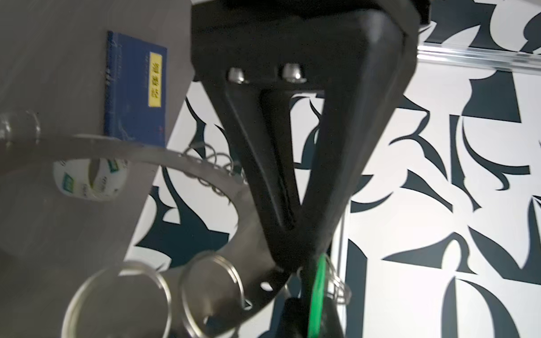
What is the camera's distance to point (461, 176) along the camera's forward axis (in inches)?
24.06

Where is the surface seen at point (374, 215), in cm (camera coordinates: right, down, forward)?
(22.0, 9.1, 61.7)

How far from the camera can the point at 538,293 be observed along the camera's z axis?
1.693ft

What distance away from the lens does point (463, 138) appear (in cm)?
63.8

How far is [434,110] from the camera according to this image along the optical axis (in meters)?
0.67

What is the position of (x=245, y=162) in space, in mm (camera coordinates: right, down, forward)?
(-8, -3, 110)

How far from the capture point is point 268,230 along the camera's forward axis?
0.364 ft

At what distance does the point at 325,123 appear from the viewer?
82mm

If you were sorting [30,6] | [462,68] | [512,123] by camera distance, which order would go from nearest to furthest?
1. [30,6]
2. [512,123]
3. [462,68]

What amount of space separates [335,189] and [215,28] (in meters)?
0.06

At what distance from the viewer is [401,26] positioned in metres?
0.08

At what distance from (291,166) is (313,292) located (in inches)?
1.73

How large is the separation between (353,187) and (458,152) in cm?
66.5

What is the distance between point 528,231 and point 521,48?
0.42 metres

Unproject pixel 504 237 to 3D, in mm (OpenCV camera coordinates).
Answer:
(468, 129, 557)

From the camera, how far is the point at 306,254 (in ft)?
0.34

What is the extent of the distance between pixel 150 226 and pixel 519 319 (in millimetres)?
728

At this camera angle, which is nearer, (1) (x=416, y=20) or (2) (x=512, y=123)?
(1) (x=416, y=20)

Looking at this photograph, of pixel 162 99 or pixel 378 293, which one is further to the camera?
pixel 162 99

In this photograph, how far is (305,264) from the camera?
0.343 feet

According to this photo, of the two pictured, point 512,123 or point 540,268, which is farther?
point 512,123

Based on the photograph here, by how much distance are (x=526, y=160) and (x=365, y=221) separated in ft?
1.28

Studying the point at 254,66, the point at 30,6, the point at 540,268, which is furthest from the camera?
the point at 540,268
